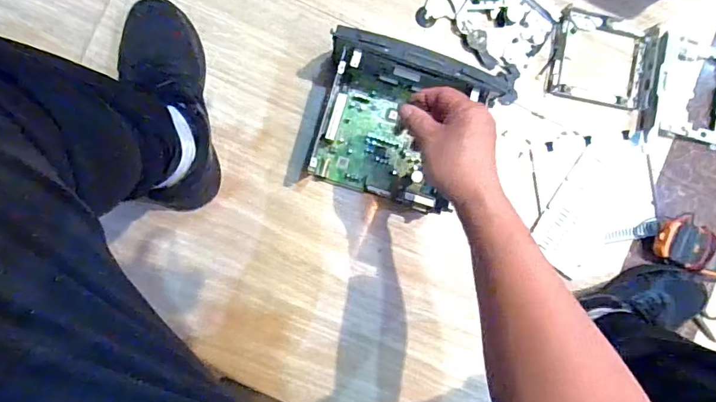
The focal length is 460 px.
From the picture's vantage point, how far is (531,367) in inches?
12.78

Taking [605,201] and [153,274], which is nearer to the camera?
[153,274]

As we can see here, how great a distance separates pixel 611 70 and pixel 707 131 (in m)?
0.172

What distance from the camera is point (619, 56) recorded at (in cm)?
68.9

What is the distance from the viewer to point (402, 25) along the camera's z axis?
649 millimetres

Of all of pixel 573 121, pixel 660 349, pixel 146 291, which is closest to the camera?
pixel 660 349

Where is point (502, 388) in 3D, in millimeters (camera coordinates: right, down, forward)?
(108, 140, 343)

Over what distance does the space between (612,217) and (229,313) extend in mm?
572

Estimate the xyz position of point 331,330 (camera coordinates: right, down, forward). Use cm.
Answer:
(-3.7, 18.0, 63.8)

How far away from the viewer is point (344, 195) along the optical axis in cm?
64.0

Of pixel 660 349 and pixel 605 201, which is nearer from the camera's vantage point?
pixel 660 349

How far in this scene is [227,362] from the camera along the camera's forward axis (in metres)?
0.612

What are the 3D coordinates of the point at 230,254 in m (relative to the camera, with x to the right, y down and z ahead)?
(-0.173, 0.072, 0.621)

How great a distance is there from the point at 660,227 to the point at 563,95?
9.43 inches

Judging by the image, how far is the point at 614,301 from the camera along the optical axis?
584 mm

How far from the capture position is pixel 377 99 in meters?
0.626

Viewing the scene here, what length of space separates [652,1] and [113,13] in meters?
0.780

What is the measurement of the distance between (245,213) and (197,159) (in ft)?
0.361

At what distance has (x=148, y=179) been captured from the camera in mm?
442

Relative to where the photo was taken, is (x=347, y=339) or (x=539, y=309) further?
(x=347, y=339)

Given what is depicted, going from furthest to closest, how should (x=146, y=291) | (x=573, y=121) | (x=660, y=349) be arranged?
(x=573, y=121) → (x=146, y=291) → (x=660, y=349)

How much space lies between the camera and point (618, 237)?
2.249 feet

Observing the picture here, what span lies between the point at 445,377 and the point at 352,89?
0.428 m
